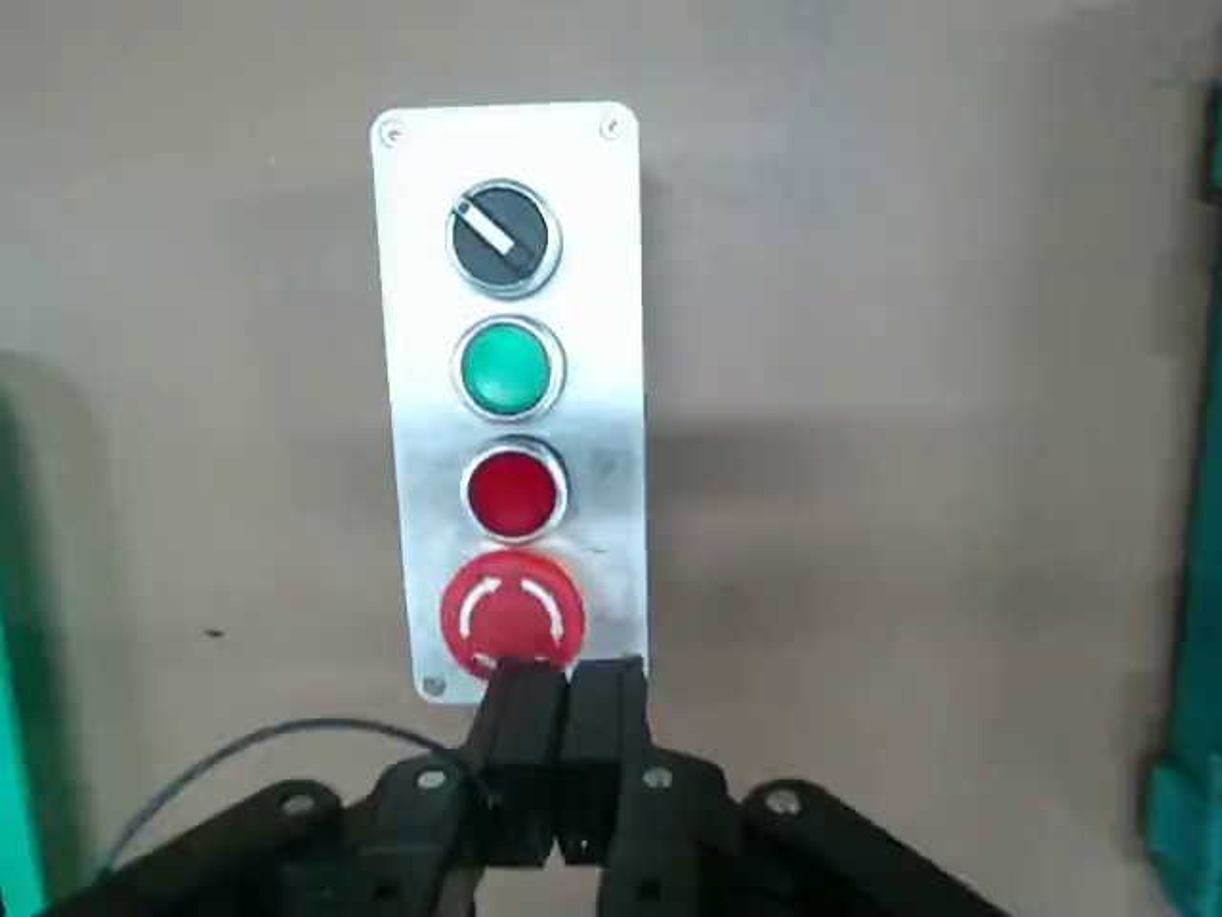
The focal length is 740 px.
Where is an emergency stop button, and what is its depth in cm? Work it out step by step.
Location: (510, 606)
Edges: (442, 622), (580, 602)
Span in pixels = sqrt((580 - 442)^2 + (622 - 602)^2) = 139 px
Physical span ≈ 3.6 cm
Depth = focal length * physical span / span in pixels = 740 * 3.6 / 139 = 19.2 cm
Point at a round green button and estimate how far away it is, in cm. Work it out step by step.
Location: (506, 367)
Edges: (484, 327), (526, 411)
Span in pixels = sqrt((526 - 484)^2 + (411 - 327)^2) = 94 px
Physical span ≈ 2.4 cm
Depth = focal length * physical span / span in pixels = 740 * 2.4 / 94 = 18.9 cm
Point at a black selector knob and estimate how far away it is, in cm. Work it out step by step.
Location: (503, 228)
Edges: (461, 197), (545, 281)
Span in pixels = sqrt((545 - 461)^2 + (281 - 197)^2) = 119 px
Physical span ≈ 2.9 cm
Depth = focal length * physical span / span in pixels = 740 * 2.9 / 119 = 18.0 cm
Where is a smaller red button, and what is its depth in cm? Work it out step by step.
Location: (516, 488)
Edges: (476, 521), (556, 459)
Span in pixels = sqrt((556 - 476)^2 + (521 - 459)^2) = 101 px
Physical span ≈ 2.7 cm
Depth = focal length * physical span / span in pixels = 740 * 2.7 / 101 = 19.8 cm
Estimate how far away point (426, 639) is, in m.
0.214
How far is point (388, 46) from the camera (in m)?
0.251
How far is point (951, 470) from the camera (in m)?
0.272
